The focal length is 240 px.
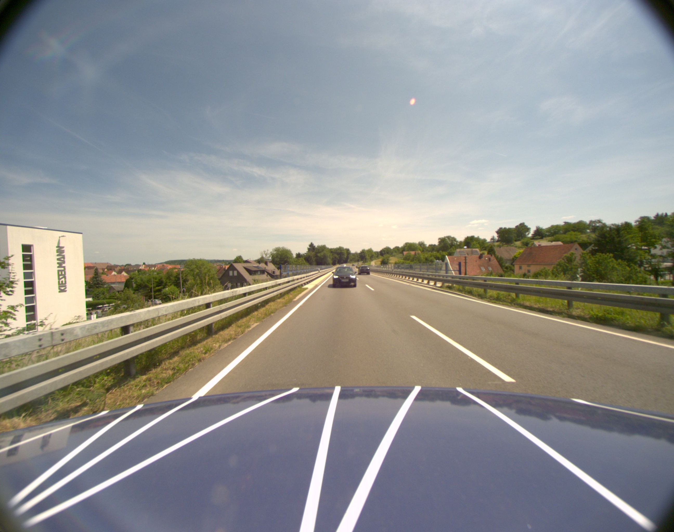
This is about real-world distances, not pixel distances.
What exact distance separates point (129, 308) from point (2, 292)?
32.3m

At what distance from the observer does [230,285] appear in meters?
58.9

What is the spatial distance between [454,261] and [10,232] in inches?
3343

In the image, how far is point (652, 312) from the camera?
5055mm

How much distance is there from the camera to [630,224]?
64477mm

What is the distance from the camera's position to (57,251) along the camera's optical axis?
35144 millimetres

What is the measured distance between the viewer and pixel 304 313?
27.9 ft

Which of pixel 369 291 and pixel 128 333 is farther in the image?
pixel 369 291

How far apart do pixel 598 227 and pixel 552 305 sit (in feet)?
286

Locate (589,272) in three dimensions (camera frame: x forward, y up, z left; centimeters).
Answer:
(3633, -61, -3861)

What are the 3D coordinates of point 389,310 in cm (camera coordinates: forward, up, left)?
(882, -157, -191)

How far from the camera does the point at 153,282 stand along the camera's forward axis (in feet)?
239

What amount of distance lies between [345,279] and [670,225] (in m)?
96.1

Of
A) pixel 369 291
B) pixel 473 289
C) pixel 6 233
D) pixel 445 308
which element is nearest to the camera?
pixel 445 308

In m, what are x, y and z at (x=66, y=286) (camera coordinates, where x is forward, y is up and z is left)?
(36.01, -2.65, 41.41)

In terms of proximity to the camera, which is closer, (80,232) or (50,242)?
(50,242)

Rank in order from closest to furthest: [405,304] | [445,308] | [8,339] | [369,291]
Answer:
[8,339], [445,308], [405,304], [369,291]

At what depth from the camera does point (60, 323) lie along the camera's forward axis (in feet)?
115

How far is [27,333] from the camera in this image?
4634mm

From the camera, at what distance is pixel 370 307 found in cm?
955

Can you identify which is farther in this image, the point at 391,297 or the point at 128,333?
the point at 391,297

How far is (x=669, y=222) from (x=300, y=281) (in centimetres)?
9951

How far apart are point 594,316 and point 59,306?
56.4 metres
